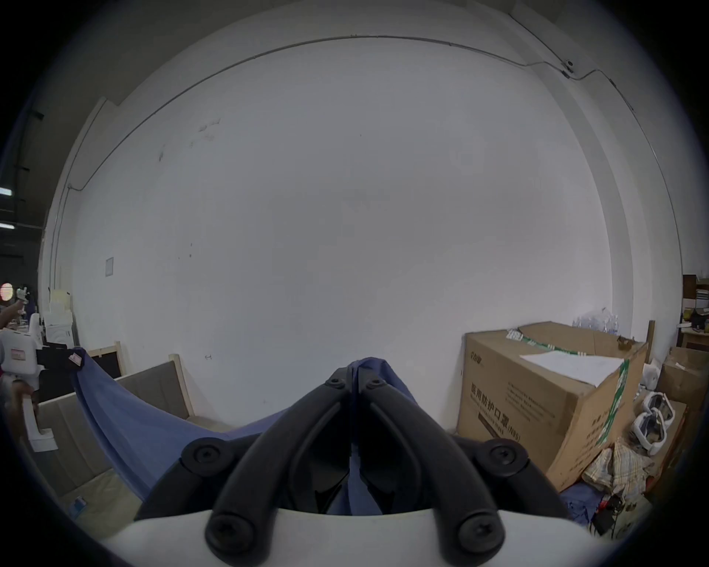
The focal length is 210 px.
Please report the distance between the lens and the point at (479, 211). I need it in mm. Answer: ~808 mm
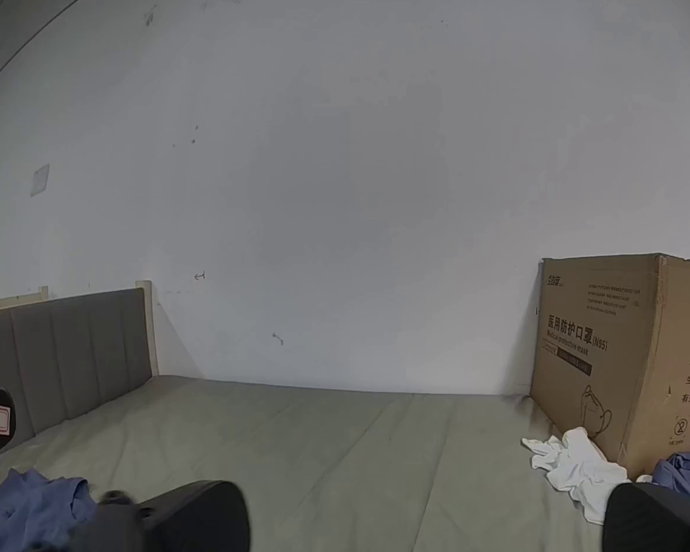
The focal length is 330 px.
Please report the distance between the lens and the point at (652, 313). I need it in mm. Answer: ~424 mm
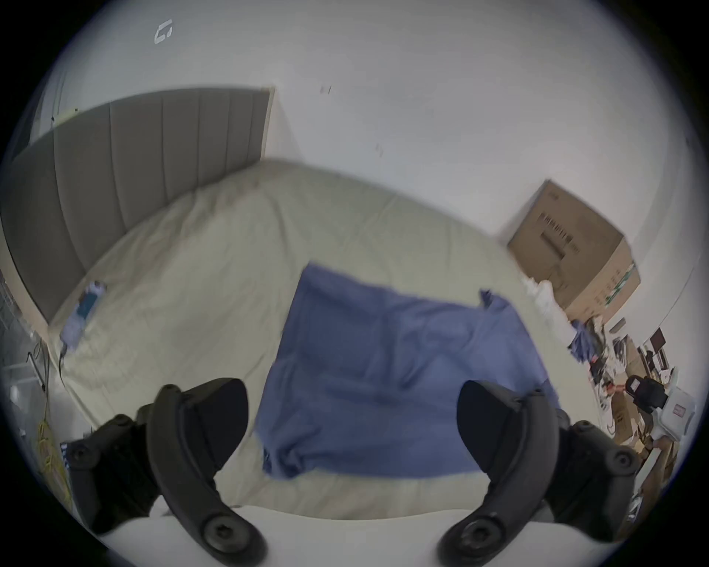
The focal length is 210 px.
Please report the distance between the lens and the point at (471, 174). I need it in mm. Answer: ~870 mm
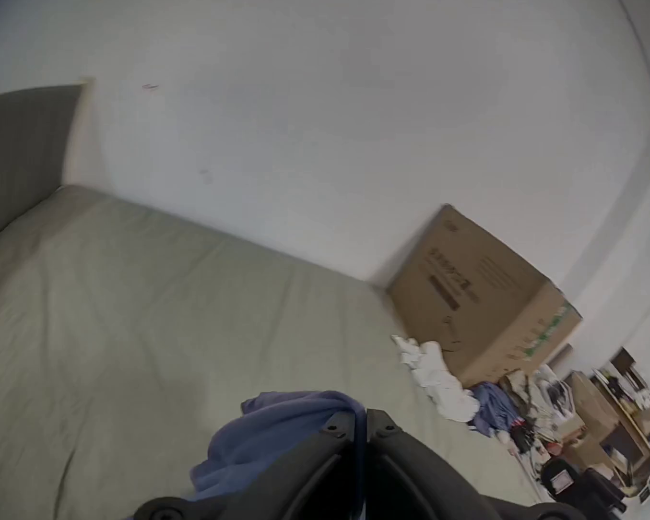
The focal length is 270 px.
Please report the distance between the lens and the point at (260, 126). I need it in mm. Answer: ~863 mm
